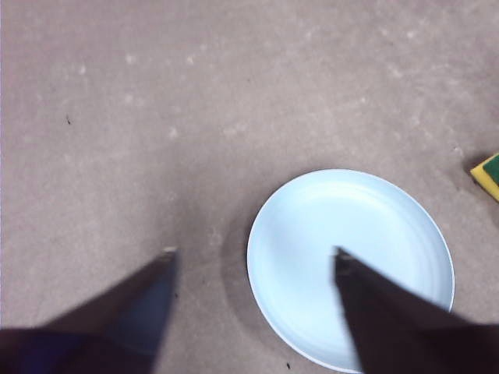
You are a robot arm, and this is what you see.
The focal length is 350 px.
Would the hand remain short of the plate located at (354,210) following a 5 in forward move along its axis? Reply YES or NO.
YES
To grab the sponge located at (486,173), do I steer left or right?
Right
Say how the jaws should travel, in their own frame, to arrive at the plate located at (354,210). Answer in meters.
Right 0.110 m, then down 0.090 m, then forward 0.245 m
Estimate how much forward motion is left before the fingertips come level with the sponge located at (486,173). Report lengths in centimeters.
Roughly 26.9 cm
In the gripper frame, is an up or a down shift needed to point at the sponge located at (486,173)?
Down
